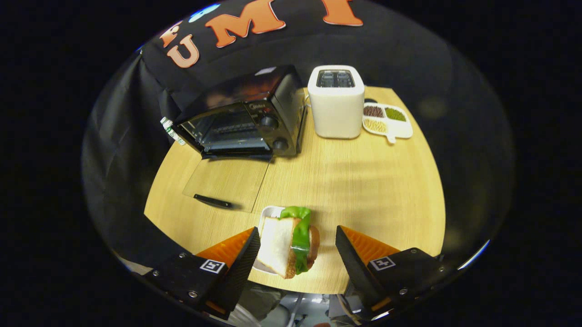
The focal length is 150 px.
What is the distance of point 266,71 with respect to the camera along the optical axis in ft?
1.00

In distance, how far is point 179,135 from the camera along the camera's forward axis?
326mm

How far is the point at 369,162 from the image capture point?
0.33m

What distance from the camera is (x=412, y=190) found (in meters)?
0.27

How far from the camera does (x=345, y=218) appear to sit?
10.88 inches

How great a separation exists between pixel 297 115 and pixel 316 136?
87 millimetres

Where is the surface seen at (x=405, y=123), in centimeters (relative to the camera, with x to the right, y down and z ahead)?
(33.9, -16.4, 34.5)

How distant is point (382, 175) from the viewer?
0.31 m

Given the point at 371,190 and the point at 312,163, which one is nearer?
the point at 371,190

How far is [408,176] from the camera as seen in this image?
11.31 inches

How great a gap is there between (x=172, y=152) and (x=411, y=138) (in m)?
0.98

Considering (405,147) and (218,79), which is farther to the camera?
(218,79)

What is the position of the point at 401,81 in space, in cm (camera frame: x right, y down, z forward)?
(49.1, -46.7, 42.7)

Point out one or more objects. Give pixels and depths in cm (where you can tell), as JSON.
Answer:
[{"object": "white divided dish", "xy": [388, 120], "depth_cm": 35.9}, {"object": "white two-slot toaster", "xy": [336, 106], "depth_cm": 28.0}, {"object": "black toaster oven", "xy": [246, 118]}, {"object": "round wooden table", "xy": [355, 190], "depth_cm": 30.2}, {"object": "small white plate", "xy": [268, 213], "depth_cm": 27.7}, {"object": "dark handle", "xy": [213, 201], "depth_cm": 31.5}]

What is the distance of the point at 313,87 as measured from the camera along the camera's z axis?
279 mm

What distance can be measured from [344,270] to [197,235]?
1.241 feet

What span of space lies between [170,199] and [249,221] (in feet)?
1.20

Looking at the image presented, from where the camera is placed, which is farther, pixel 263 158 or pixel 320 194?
pixel 263 158
